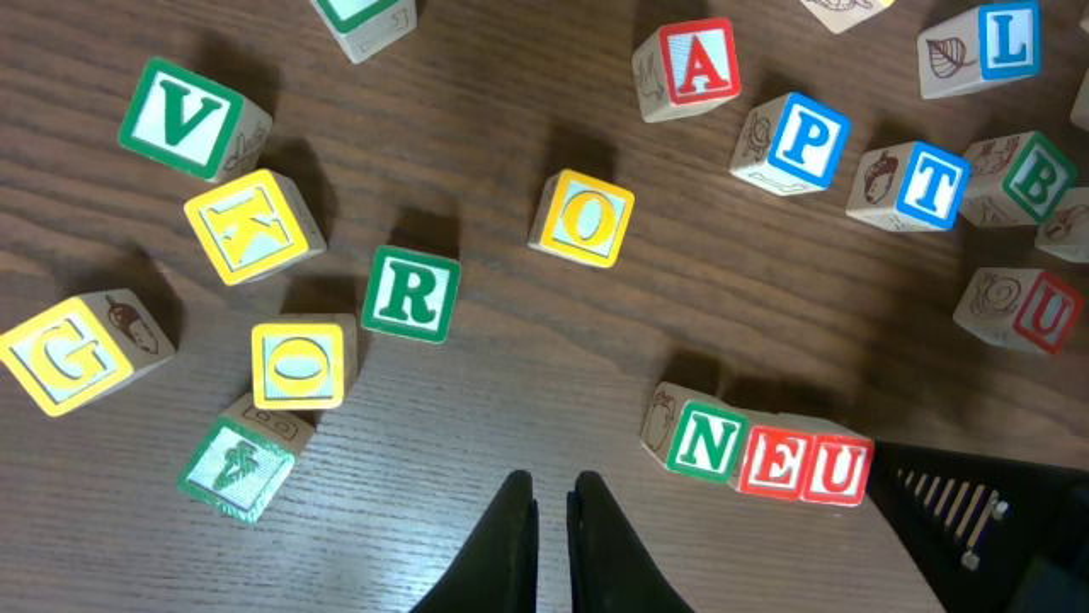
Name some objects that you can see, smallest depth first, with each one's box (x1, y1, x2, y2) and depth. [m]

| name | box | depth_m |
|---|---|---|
| wooden alphabet block | [119, 58, 272, 182] | 0.174 |
| wooden alphabet block | [0, 289, 175, 417] | 0.176 |
| wooden alphabet block | [185, 170, 327, 286] | 0.182 |
| wooden alphabet block | [252, 313, 357, 410] | 0.189 |
| wooden alphabet block | [177, 395, 315, 523] | 0.190 |
| wooden alphabet block | [362, 245, 461, 344] | 0.195 |
| wooden alphabet block | [529, 170, 635, 267] | 0.203 |
| wooden alphabet block | [633, 19, 742, 123] | 0.204 |
| wooden alphabet block | [730, 94, 851, 196] | 0.215 |
| wooden alphabet block | [641, 383, 749, 484] | 0.220 |
| wooden alphabet block | [846, 143, 972, 232] | 0.226 |
| wooden alphabet block | [917, 2, 1043, 99] | 0.227 |
| wooden alphabet block | [735, 422, 817, 501] | 0.228 |
| wooden alphabet block | [961, 131, 1077, 226] | 0.236 |
| wooden alphabet block | [953, 267, 1084, 354] | 0.245 |

